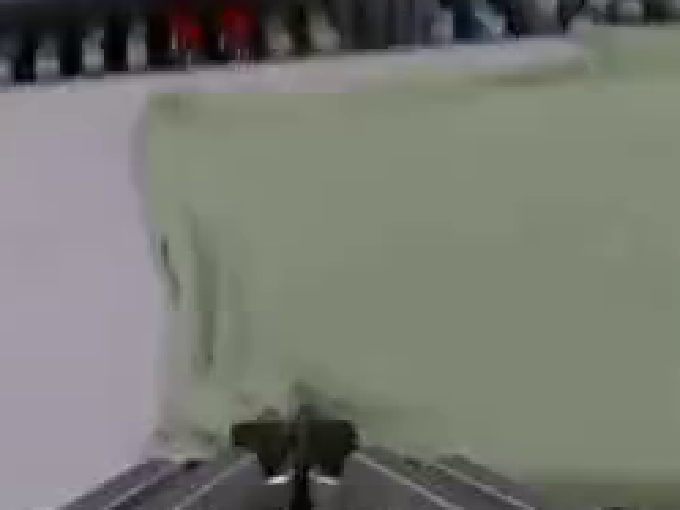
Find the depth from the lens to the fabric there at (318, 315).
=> 39.1 cm
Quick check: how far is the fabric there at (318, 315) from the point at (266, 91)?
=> 26.8 cm
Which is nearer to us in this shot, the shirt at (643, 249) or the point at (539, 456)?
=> the point at (539, 456)
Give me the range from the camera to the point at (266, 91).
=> 61.6 cm
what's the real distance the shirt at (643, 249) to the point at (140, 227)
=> 24.3 cm
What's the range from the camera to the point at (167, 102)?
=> 59.4 cm
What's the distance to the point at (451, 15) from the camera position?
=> 149.6 cm
